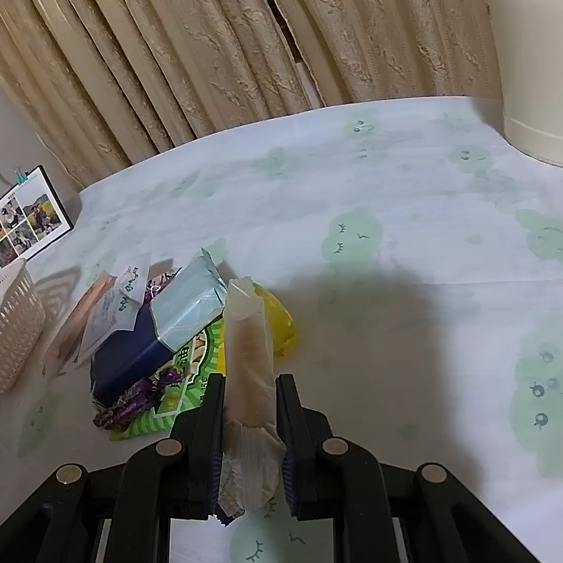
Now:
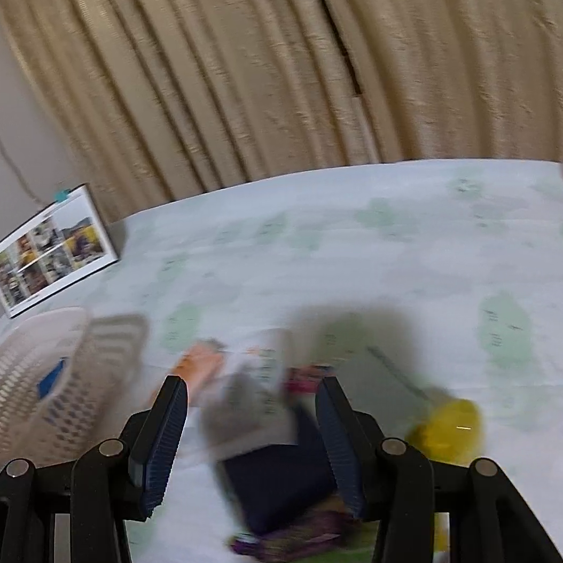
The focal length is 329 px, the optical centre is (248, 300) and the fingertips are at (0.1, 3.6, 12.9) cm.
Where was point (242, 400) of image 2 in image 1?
[111, 305]
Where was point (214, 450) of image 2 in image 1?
[93, 346]
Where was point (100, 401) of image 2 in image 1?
[37, 331]
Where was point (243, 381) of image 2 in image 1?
[116, 292]
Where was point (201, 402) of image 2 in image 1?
[91, 313]
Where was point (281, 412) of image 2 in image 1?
[129, 308]
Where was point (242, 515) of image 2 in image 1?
[93, 387]
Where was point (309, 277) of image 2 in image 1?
[198, 217]
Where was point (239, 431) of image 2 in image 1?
[105, 327]
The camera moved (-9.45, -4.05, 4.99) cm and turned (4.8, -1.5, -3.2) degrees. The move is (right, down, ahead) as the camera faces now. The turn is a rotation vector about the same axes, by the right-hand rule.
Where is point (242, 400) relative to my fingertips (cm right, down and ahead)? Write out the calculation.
In image 1: (111, 305)
Lens distortion: too large to triangulate
Estimated depth ≈ 19.1 cm
Right of the camera ≈ -0.3 cm
Down from the camera ≈ 6.0 cm
From the fingertips = (right, down, depth) − fingertips = (-0.3, 6.0, 19.1) − (0.1, 3.6, 12.9) = (-0.4, 2.4, 6.2) cm
Between the fingers? no
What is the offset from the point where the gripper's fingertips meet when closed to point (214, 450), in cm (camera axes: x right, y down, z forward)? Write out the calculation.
In image 1: (93, 346)
Lens distortion: too large to triangulate
Estimated depth ≈ 17.8 cm
Right of the camera ≈ -2.0 cm
Down from the camera ≈ 8.8 cm
From the fingertips = (right, down, depth) − fingertips = (-2.0, 8.8, 17.8) − (0.1, 3.6, 12.9) = (-2.1, 5.2, 4.9) cm
Between the fingers? no
